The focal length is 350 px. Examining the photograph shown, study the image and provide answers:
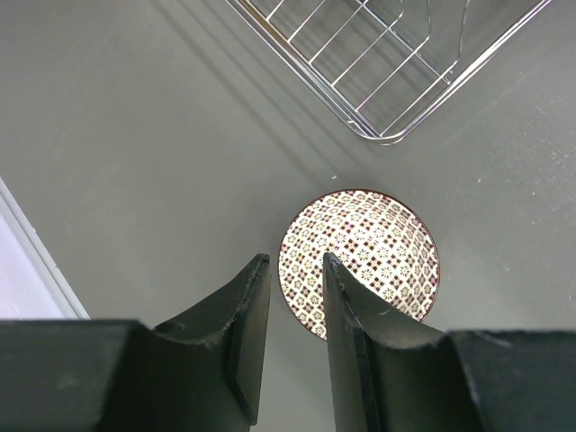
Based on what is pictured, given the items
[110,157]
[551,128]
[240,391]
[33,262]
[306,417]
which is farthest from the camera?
[33,262]

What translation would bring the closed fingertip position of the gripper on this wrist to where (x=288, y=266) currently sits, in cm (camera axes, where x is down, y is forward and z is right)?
(2.0, 12.6, -0.4)

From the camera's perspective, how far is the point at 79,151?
408 millimetres

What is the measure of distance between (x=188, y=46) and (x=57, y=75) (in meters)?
0.184

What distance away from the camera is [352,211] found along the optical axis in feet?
0.833

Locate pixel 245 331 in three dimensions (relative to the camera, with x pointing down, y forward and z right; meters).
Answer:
(0.027, 0.081, -0.011)

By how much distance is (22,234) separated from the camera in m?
0.453

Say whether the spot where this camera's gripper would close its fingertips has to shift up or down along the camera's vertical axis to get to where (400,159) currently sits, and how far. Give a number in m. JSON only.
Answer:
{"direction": "up", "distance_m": 0.068}

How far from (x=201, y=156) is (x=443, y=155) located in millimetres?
230

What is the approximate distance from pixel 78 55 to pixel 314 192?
1.083 ft

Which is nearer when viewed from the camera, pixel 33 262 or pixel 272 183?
pixel 272 183

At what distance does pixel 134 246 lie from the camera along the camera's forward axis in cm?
38.5

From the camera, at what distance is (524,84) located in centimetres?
27.4

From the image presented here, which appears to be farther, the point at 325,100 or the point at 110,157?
the point at 110,157

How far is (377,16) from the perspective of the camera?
30.6cm

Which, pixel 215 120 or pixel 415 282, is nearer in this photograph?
pixel 415 282

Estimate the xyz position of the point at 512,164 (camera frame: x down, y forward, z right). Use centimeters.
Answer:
(-4.2, 27.6, 17.5)

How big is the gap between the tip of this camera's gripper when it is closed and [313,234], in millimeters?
119

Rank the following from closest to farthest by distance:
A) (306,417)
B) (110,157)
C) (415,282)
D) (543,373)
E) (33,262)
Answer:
1. (543,373)
2. (415,282)
3. (306,417)
4. (110,157)
5. (33,262)

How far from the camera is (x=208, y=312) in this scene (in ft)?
0.277

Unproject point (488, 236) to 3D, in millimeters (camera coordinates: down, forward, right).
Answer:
(16, 282, 158)

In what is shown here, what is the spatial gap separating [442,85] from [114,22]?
35.9cm

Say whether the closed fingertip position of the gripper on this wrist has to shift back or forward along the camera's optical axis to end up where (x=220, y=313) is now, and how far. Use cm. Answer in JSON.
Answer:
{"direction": "back", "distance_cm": 6.5}

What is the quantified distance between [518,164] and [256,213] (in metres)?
0.227

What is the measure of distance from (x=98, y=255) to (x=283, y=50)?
0.301 m

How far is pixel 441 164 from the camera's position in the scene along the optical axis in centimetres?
29.2

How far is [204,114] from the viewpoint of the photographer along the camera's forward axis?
35.8 centimetres
